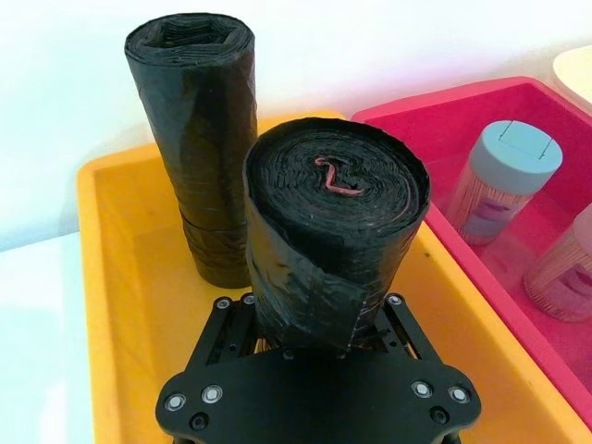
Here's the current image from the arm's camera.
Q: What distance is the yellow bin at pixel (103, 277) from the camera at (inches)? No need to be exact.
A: Somewhere near 7 inches.
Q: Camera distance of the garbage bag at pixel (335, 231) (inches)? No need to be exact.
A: That's 3 inches.
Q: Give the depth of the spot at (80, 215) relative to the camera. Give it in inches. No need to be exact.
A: Depth: 8 inches.
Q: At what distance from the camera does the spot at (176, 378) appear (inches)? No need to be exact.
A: Maybe 4 inches.
